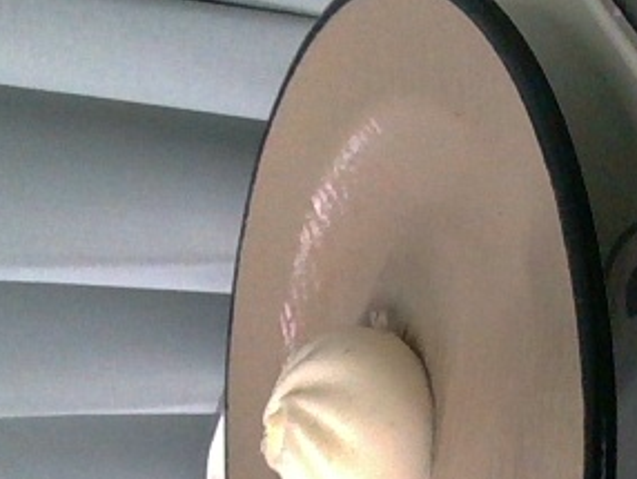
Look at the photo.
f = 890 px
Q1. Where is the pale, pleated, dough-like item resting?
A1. on the dark-rimmed plate

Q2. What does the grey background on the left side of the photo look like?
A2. grey surface with parallel bands

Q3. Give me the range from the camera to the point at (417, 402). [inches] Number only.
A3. 8.6

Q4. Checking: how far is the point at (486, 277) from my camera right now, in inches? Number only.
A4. 8.2

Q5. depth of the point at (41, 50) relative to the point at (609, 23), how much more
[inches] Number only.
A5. 6.8

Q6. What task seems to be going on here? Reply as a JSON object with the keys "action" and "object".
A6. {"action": "placing or picking up", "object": "pleated bun"}

